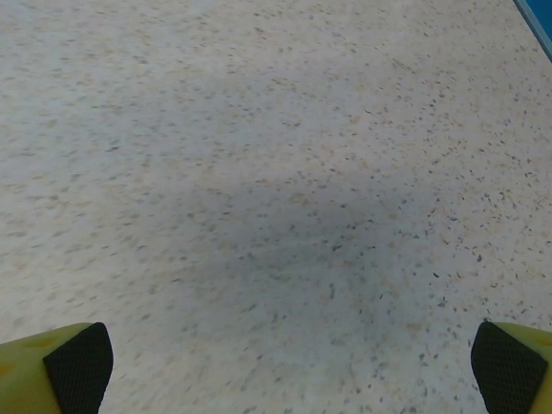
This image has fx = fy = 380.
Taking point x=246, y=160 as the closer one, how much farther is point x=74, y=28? 0.038 m.
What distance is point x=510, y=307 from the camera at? 0.196 m.
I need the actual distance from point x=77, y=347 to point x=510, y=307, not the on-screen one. 0.205 m.
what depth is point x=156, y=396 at 0.173 m.
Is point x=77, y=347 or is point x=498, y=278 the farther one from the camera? Point x=498, y=278.
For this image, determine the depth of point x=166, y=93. 0.244 m.
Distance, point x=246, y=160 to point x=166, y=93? 0.073 m.
